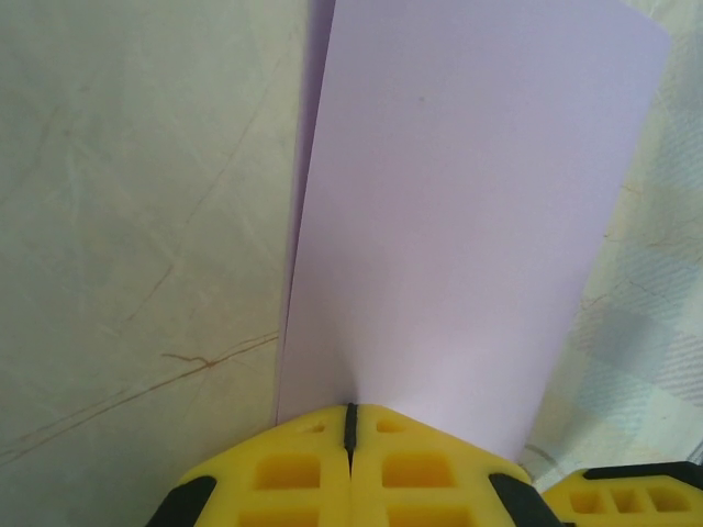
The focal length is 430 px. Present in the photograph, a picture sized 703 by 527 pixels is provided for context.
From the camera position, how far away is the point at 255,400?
6.6cm

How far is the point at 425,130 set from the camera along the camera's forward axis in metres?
0.074

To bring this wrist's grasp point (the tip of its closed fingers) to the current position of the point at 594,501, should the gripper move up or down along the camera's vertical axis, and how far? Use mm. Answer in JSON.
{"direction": "down", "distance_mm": 45}

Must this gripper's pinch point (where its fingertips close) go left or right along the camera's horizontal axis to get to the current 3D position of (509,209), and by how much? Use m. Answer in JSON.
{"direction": "right", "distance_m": 0.037}

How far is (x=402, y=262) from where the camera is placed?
83mm

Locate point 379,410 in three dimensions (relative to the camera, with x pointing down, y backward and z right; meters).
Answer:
(0.029, -0.085, 0.007)

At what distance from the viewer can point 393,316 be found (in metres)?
0.086

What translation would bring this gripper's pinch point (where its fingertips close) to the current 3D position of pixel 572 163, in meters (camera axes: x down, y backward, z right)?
(-0.061, -0.015, 0.056)

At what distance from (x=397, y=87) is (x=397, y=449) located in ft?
0.189

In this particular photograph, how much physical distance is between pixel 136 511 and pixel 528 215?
3.88 inches

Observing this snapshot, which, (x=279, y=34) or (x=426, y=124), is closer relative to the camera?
(x=279, y=34)

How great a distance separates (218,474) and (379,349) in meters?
0.037

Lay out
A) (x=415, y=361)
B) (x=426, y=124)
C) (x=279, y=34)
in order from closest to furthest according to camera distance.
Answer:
(x=279, y=34)
(x=426, y=124)
(x=415, y=361)

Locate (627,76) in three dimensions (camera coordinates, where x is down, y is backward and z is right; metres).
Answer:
(-0.046, -0.105, 0.069)

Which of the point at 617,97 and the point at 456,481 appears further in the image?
the point at 617,97

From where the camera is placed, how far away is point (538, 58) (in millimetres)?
85

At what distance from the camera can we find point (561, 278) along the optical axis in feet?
0.412

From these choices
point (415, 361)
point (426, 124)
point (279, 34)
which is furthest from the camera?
point (415, 361)

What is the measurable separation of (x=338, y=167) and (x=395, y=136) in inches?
0.52

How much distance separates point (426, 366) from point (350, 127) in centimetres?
6.0

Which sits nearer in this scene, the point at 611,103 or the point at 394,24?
the point at 394,24

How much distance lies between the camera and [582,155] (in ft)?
0.356

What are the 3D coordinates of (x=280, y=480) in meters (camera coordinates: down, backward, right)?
(0.035, -0.069, -0.010)

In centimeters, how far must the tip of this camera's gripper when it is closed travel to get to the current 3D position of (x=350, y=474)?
3.0

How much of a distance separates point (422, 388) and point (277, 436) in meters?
0.040

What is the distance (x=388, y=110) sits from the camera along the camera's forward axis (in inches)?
2.61

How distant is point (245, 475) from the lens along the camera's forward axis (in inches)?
2.49
